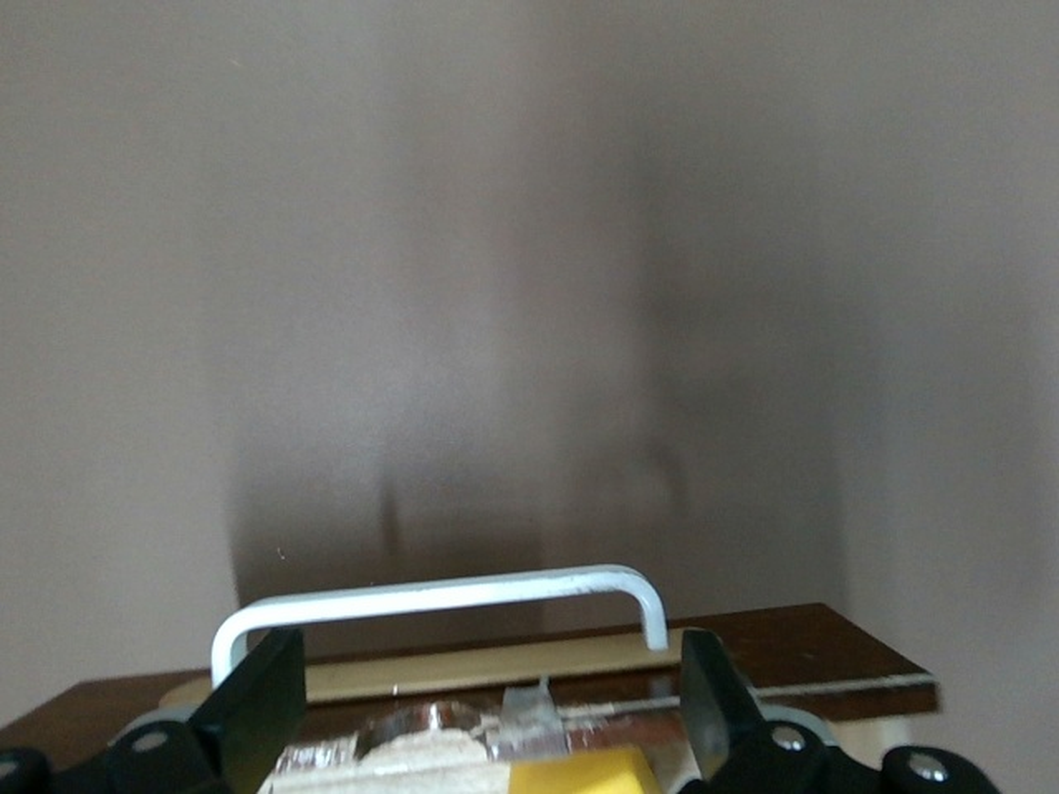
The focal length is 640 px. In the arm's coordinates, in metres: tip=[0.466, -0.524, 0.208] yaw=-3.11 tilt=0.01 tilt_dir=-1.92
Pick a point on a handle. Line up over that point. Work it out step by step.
Handle: at (535, 586)
Spot straight below the gripper: (516, 483)
Error right in the image ≈ 0.011 m
Error up in the image ≈ -0.011 m
Image right, in the arm's axes = (cos(yaw), sin(yaw)) = (cos(-3.11), sin(-3.11)) = (-1.000, -0.032)
Image up, in the arm's axes = (-sin(yaw), cos(yaw)) = (0.032, -1.000)
Move = error right × image right + error up × image up = 0.011 × (-1.000, -0.032) + (-0.011) × (0.032, -1.000) = (-0.011, 0.011) m
Goal = tip + move = (0.466, -0.524) + (-0.011, 0.011) = (0.455, -0.513) m
Length of the move = √((-0.011)² + 0.011²) = 0.016 m
Lined up already (within 0.02 m)? 0.016 < 0.02, so yes
